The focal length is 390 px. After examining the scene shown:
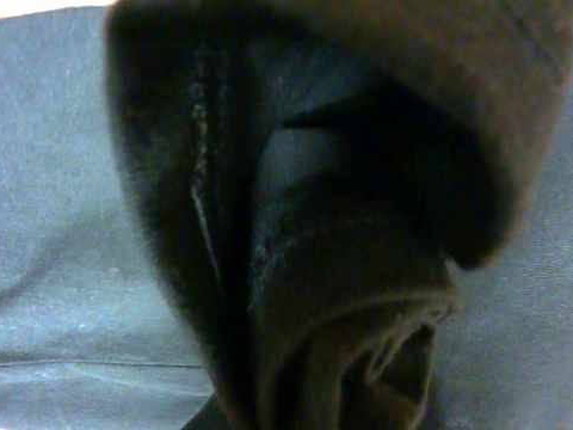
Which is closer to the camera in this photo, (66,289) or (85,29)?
(85,29)

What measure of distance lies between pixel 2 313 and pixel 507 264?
0.201 m

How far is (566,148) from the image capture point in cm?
12.9

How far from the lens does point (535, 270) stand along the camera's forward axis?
0.144m

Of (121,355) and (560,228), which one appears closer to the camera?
(560,228)

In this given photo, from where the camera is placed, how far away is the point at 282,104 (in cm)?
12.3

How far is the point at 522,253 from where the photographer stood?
5.60 inches

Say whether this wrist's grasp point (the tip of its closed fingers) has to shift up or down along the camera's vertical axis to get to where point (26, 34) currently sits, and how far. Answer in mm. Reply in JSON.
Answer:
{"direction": "up", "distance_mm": 98}

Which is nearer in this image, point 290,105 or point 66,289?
point 290,105

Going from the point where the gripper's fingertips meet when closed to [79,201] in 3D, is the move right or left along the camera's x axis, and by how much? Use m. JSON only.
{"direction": "left", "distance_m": 0.079}

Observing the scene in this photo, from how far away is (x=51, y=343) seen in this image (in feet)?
0.542

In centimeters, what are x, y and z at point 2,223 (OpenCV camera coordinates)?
(-11.2, 0.4, 15.3)

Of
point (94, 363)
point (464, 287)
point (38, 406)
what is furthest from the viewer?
point (38, 406)

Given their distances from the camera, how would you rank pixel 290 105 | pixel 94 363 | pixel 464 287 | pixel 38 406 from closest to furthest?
pixel 290 105 < pixel 464 287 < pixel 94 363 < pixel 38 406

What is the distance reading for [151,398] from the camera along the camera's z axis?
18.1 cm

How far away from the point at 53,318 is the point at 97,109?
8.6cm

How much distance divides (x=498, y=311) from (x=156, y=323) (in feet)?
0.444

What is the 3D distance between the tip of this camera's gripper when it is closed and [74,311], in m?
0.105

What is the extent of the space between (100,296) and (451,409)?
0.503 ft

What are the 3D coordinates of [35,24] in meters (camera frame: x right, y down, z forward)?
(-0.087, -0.066, 0.133)

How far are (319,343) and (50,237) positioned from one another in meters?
0.121

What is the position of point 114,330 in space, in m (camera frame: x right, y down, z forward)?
(-0.071, 0.047, 0.159)

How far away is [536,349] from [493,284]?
0.036m

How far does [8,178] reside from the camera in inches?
5.87

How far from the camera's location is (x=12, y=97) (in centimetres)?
14.2

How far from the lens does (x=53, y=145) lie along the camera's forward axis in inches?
5.65

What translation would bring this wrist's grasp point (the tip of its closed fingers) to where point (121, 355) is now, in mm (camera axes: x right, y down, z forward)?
(-72, 26, 71)
